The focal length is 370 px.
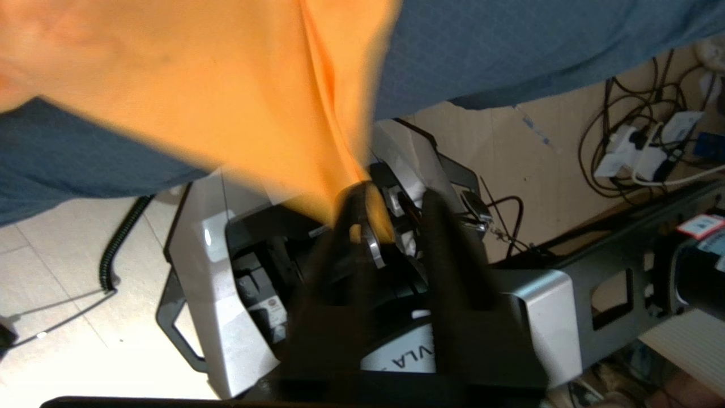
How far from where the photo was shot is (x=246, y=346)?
60.5 cm

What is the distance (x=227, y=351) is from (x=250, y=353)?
3.7 cm

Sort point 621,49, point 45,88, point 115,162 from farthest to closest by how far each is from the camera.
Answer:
point 621,49 → point 115,162 → point 45,88

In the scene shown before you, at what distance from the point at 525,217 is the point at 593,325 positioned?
68.3 centimetres

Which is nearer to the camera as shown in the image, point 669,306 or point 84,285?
point 669,306

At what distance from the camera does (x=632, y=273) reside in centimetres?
37.0

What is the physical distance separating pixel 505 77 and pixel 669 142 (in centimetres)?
102.3

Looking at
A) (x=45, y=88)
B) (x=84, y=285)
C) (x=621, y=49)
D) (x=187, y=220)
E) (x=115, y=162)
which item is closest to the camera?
(x=45, y=88)

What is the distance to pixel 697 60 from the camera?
0.958 metres

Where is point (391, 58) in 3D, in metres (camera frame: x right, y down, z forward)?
(0.015, -0.088, 0.215)

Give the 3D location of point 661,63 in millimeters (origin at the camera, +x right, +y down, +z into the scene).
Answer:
(757, -375, 938)

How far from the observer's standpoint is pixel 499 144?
899mm

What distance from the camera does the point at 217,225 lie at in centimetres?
52.3

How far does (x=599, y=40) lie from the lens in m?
0.261

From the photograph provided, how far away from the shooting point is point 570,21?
23.9 cm

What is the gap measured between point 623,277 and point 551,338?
114 millimetres

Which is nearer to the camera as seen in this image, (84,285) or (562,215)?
(84,285)

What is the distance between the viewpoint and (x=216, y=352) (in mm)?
595

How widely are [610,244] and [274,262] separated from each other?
0.478m

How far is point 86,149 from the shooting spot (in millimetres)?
184

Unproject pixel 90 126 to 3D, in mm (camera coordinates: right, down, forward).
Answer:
(-130, -40, 174)

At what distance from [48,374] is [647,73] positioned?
153.8 cm

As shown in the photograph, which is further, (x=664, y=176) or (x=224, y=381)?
(x=664, y=176)
